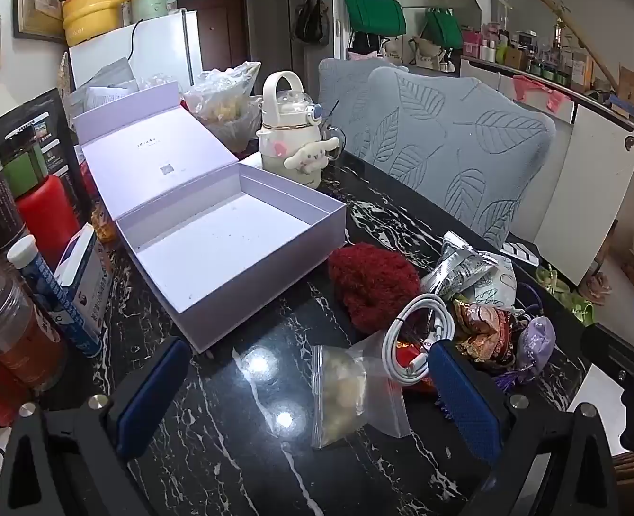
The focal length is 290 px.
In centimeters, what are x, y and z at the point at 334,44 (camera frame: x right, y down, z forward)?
(13.7, -150.1, 164.6)

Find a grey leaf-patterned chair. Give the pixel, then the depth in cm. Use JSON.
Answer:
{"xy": [453, 152], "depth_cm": 48.0}

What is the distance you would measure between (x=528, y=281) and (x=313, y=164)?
0.34 m

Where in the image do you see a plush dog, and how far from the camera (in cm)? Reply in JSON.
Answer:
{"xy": [309, 158], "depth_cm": 39.4}

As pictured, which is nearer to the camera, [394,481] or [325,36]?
[394,481]

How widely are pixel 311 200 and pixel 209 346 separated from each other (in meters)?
0.22

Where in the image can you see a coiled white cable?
(415, 337)

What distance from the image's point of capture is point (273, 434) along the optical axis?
7.66 inches

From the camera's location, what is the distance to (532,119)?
1.094 feet

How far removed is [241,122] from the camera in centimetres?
57.6

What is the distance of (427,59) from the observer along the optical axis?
1.93m

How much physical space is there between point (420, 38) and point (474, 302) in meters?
2.56

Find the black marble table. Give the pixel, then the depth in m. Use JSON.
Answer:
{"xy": [221, 446], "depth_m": 0.184}

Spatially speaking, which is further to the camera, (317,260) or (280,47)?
(280,47)

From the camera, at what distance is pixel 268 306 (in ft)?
0.97

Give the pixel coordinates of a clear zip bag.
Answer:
(344, 394)

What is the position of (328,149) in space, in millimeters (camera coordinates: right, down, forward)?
(18, -161, 412)

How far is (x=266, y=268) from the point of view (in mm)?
272

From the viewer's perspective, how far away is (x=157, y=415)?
73 mm

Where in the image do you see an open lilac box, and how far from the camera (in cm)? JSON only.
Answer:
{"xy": [231, 247], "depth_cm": 36.2}

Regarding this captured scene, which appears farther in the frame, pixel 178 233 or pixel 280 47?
pixel 280 47

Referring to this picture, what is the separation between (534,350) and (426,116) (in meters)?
0.50

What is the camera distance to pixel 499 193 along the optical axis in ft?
1.34
